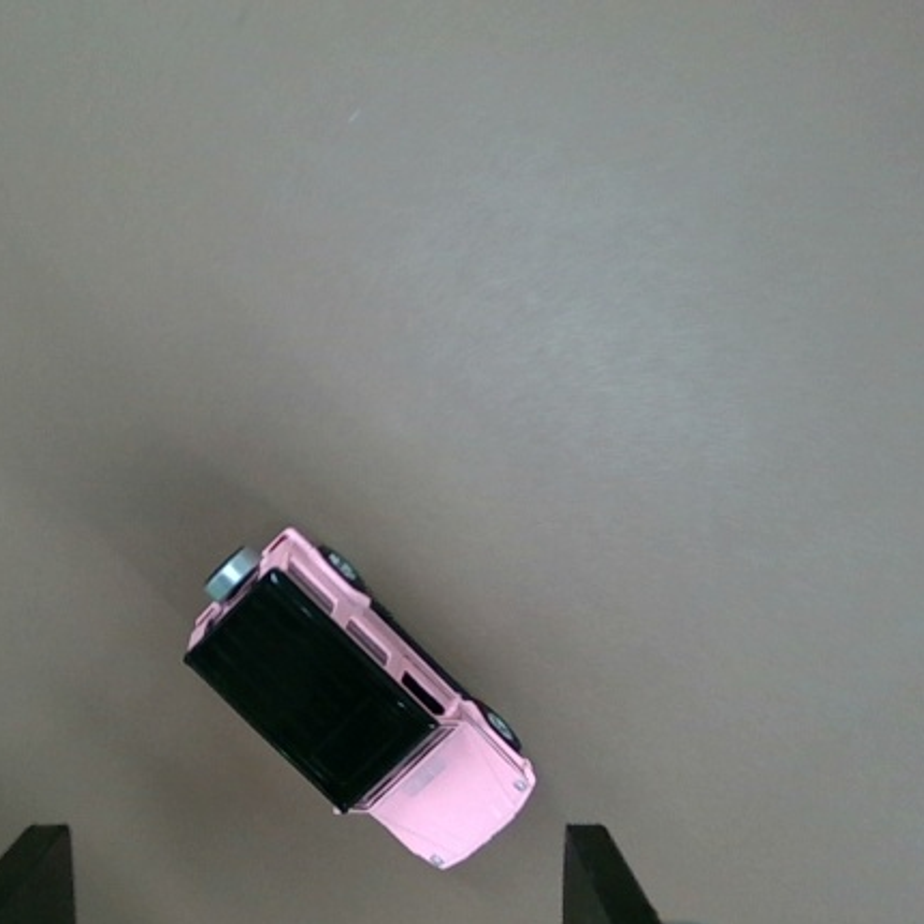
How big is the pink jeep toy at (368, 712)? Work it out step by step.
Real size ≈ 12.8 cm
Edge pixels: (221, 567), (493, 835)
Size in the image = √((493 - 221)² + (835 - 567)²) = 382 px
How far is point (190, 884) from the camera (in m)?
0.318
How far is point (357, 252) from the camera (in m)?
0.281
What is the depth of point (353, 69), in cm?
27.2
